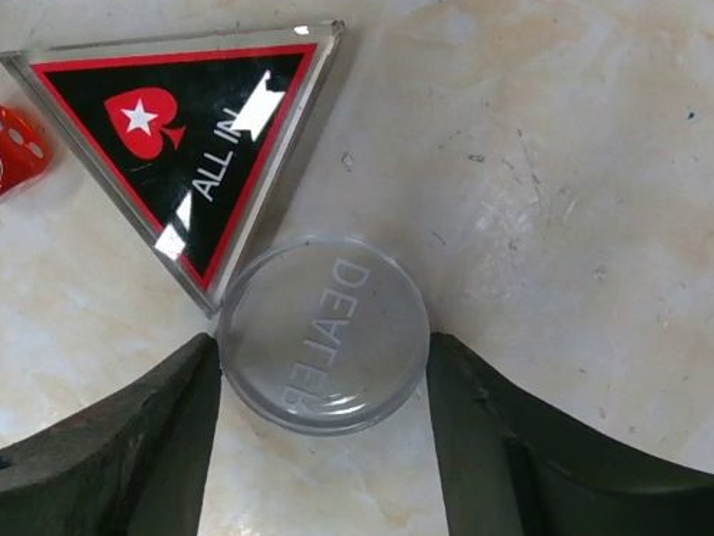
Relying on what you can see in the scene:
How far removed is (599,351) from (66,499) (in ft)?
0.420

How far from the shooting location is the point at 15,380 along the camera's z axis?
0.152 metres

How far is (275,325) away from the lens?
0.477 feet

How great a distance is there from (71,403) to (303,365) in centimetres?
6.1

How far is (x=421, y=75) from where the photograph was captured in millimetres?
134

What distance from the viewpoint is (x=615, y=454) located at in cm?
7.8

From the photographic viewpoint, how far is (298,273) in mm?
143

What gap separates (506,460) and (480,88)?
8.3cm

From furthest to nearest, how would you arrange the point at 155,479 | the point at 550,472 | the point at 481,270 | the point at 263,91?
the point at 481,270, the point at 263,91, the point at 155,479, the point at 550,472

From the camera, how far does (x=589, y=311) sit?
0.151 meters

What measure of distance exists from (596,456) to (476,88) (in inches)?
3.33

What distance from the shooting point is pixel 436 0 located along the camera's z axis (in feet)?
0.423

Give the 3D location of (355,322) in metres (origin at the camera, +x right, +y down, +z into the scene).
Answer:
(0.000, 0.013, 0.145)

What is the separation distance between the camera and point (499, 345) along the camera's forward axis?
15.3cm

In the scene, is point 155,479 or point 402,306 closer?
point 155,479

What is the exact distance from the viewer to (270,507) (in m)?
0.166

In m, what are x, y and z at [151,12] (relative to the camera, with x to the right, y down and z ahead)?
(-0.043, -0.054, 0.128)

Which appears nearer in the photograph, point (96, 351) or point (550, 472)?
point (550, 472)

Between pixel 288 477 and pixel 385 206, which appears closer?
pixel 385 206

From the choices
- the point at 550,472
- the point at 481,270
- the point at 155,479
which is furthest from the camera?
the point at 481,270

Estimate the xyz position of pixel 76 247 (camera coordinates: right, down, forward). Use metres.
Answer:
(-0.065, -0.005, 0.143)

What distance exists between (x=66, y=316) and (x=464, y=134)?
0.338 feet

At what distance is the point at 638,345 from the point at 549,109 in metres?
0.063
